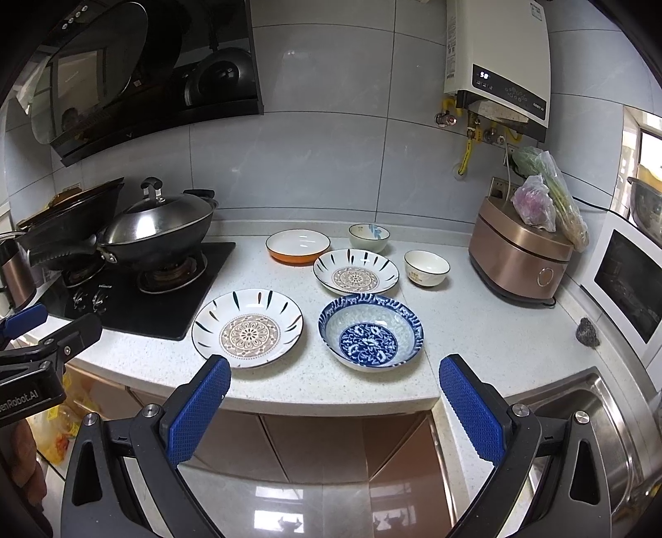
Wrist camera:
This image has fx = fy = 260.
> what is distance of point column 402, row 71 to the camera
57 centimetres
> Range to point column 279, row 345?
42 centimetres
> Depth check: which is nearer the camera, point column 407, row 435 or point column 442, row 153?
point column 407, row 435
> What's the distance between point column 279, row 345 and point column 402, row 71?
82 centimetres
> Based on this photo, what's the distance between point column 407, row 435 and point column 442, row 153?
82 centimetres
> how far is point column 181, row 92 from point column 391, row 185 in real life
74 centimetres
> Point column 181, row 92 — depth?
51 centimetres
